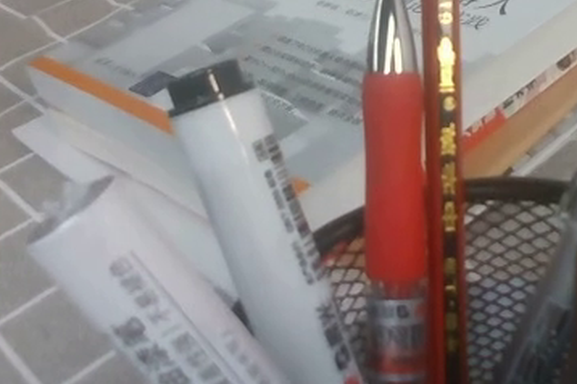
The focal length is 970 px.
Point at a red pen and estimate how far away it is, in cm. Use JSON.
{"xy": [392, 87], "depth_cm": 17.7}
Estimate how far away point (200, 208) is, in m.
0.347
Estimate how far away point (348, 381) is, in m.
0.165
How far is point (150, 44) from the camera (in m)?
0.401
